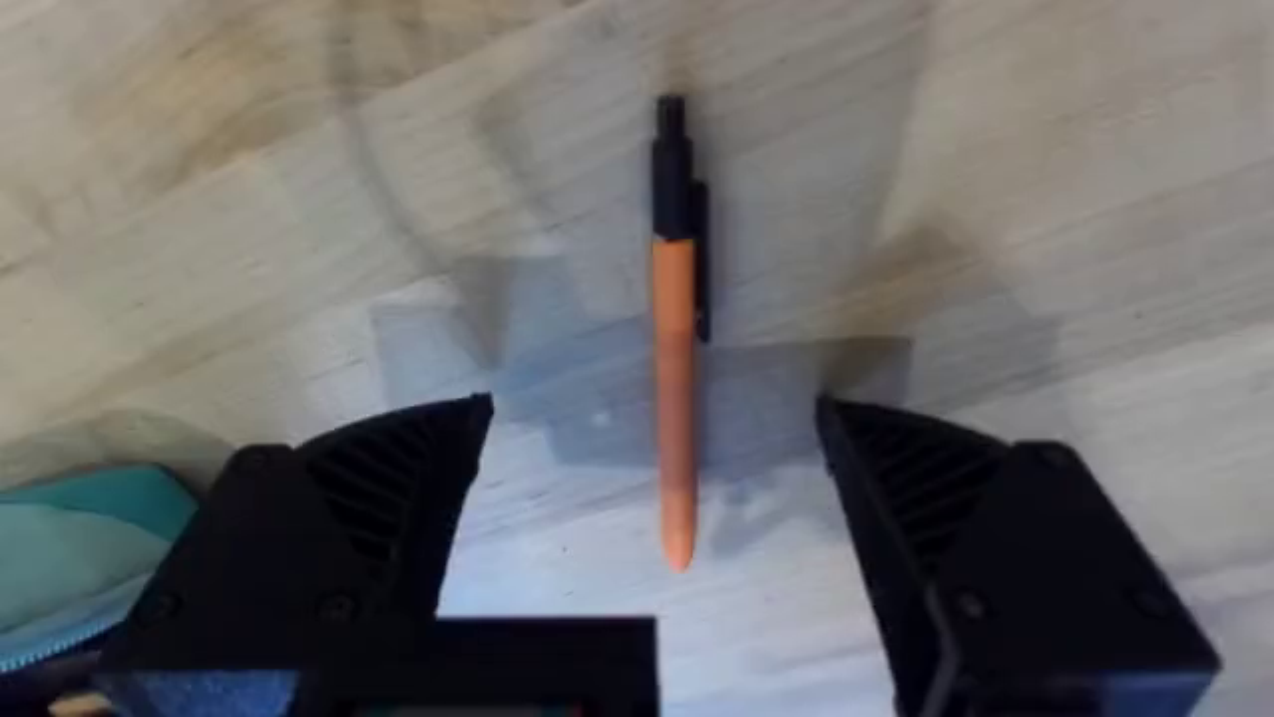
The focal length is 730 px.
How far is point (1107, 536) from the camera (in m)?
0.12
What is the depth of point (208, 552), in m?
0.12
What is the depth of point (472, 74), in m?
0.17
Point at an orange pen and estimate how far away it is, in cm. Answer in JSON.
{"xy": [679, 251], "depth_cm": 17.9}
